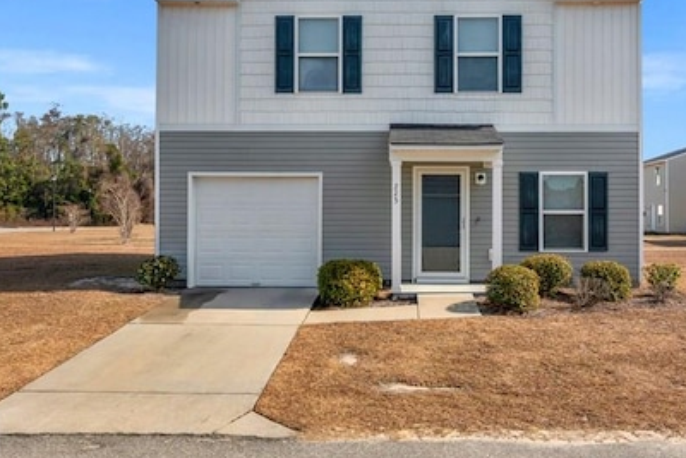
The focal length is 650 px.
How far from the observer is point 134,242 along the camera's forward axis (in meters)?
28.5

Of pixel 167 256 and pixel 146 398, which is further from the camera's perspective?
pixel 167 256

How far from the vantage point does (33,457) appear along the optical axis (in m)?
5.04

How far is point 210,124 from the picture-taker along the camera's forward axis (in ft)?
42.2

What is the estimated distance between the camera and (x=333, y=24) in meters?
12.7

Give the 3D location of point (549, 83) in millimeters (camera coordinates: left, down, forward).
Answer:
(-4000, -2822, 12266)

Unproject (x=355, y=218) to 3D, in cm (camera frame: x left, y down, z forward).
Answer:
(-26, -21, 1264)

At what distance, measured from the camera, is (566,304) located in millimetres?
10593

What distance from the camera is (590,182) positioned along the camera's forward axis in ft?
40.1

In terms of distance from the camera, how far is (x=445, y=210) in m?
12.5

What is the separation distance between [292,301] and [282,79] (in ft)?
14.3

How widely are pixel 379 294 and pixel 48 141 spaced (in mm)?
55323

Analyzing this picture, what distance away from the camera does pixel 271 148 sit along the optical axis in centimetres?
1277

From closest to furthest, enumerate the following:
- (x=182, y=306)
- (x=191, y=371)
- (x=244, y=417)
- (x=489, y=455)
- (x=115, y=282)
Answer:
1. (x=489, y=455)
2. (x=244, y=417)
3. (x=191, y=371)
4. (x=182, y=306)
5. (x=115, y=282)

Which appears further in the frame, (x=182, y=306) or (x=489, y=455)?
(x=182, y=306)

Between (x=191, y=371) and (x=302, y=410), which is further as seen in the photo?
(x=191, y=371)

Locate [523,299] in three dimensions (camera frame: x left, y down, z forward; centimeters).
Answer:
(-278, 108, 988)

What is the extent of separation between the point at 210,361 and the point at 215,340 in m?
0.97

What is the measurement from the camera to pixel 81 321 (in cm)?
975

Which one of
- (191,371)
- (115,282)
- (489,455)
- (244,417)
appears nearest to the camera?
(489,455)

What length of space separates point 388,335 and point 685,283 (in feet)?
24.2

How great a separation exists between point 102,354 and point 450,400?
4.30m

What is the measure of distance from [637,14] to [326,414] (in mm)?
10224
